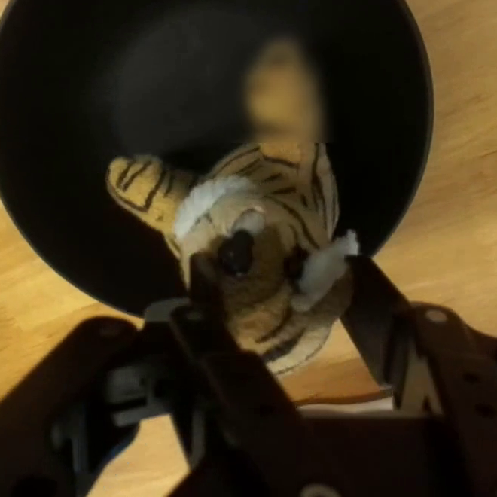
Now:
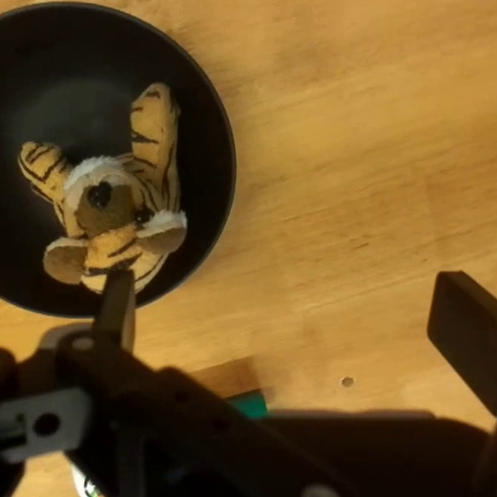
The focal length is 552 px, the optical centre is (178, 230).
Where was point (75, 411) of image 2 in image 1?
on the gripper
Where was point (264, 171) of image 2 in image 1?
[451, 91]
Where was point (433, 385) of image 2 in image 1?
out of view
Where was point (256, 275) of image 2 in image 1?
[443, 232]
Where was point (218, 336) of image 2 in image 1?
hidden
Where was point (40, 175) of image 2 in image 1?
moved
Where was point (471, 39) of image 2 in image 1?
out of view
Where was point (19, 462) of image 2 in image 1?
on the gripper
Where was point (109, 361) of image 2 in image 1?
on the gripper
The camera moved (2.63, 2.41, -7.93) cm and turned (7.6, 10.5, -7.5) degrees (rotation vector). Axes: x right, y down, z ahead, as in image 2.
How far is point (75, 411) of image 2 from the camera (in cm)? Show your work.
Match in image 1: it moves with the camera, so can't triangulate
Depth by eye: about 11.4 cm
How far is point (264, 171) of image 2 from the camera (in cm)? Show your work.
Match in image 1: (451, 91)
Lens distortion: small
With the camera's turn undone = (451, 91) rotated by (-7.6, -10.5, 7.5) degrees = (340, 201)
Disparity in x = 340 - 264 = 76 px
Pixels from centre = 340 - 178 = 162 px
Depth = (focal length * move right - pixels from centre * move ahead) / disparity = (552 * 2.63 - 162 * (-7.93)) / 76 = (1451.76 - (-1284.66)) / 76 = 2736.42 / 76 = 36.0 cm
